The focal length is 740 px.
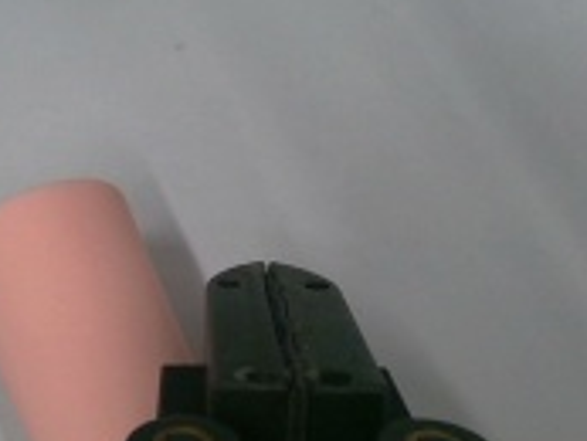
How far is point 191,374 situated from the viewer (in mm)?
80

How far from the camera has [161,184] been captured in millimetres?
138

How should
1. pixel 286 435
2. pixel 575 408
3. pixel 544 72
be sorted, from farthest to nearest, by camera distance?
pixel 544 72 → pixel 575 408 → pixel 286 435

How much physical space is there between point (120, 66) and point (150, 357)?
0.254 ft

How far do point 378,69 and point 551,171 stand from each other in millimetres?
37

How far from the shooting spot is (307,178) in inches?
5.49

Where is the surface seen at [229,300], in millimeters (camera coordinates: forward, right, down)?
(87, -8, 9)

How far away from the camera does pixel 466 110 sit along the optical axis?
14.5 centimetres

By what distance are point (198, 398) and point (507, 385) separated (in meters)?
0.069

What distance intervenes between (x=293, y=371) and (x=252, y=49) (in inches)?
3.55

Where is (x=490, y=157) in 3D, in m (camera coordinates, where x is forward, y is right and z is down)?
(0.142, 0.035, -0.011)

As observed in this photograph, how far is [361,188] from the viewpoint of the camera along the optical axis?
139 mm

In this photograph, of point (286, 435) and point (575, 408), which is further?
point (575, 408)

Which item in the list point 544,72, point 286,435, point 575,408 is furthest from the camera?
point 544,72

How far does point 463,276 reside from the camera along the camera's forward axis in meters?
0.134

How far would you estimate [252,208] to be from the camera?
0.137 meters

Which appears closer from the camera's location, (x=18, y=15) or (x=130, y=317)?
(x=130, y=317)

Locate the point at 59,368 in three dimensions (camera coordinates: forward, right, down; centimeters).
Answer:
(8.8, -2.9, 1.8)

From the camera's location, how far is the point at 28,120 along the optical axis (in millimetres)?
142

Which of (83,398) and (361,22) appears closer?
(83,398)

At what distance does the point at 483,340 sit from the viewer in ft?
0.427

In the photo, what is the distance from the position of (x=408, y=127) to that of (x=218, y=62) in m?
0.039
